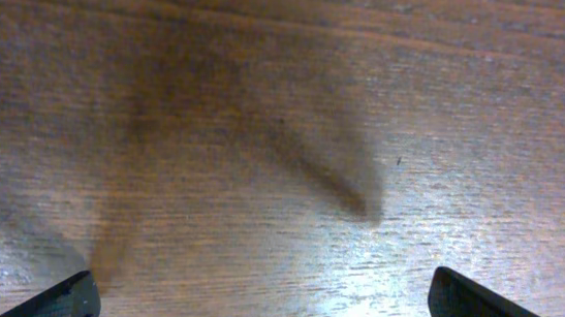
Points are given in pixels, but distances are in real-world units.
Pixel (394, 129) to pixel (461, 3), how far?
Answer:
4cm
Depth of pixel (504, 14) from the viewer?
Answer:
9cm
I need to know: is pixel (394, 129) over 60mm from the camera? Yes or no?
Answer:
Yes
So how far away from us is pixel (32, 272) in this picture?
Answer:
9cm
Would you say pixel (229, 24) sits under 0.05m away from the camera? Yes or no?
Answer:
No
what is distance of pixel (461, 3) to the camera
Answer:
9cm
